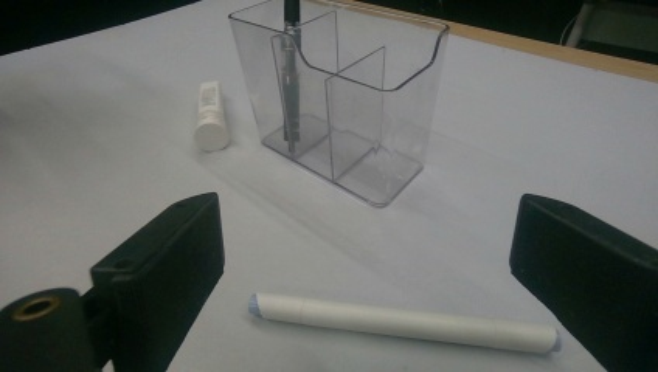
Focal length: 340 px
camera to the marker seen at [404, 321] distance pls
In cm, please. 15.9 cm
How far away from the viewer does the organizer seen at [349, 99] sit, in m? 0.185 m
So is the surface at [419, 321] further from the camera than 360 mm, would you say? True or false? False
